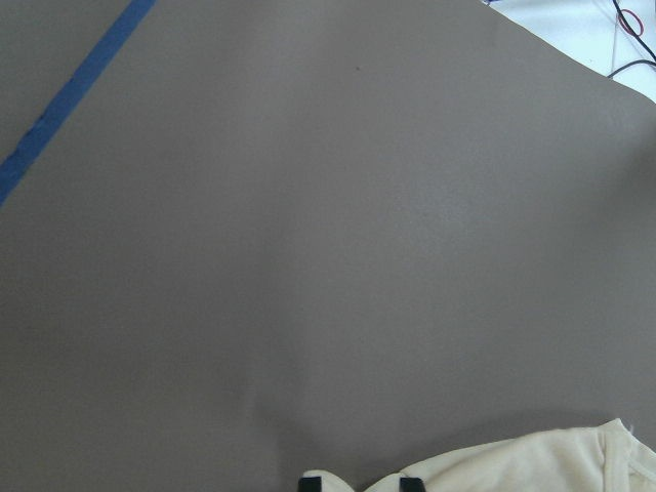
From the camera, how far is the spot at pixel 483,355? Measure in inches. ~10.1in
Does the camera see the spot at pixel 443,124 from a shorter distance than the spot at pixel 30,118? No
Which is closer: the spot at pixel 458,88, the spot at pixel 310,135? The spot at pixel 310,135
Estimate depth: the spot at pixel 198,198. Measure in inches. ~9.1in
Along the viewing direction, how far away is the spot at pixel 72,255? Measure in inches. ~8.0in
